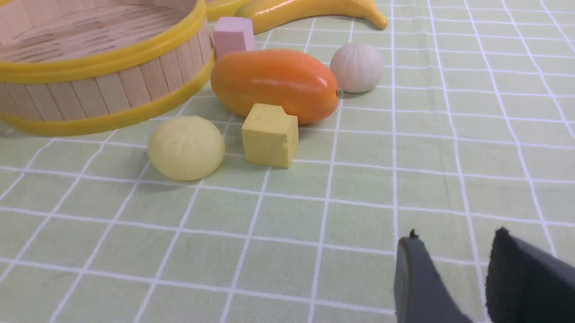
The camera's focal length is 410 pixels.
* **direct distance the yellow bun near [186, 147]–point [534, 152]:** 10.2 in
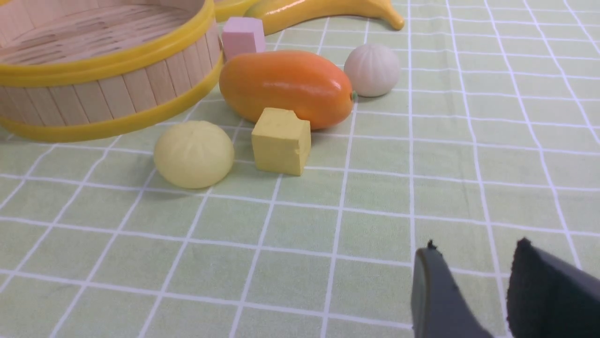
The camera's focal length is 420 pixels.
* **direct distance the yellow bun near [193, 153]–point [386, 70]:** 7.0 in
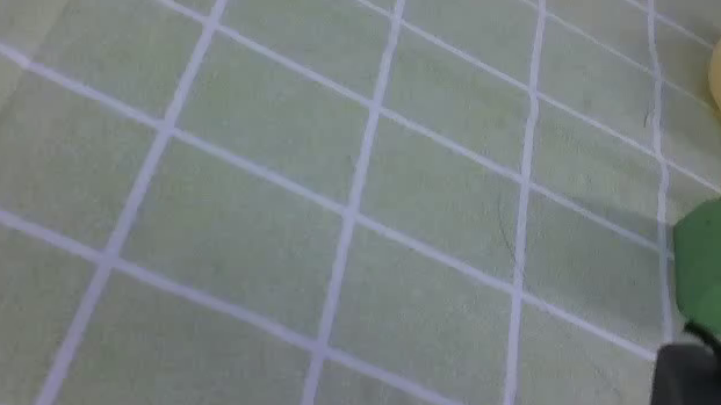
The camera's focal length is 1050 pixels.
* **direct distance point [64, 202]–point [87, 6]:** 2.2 in
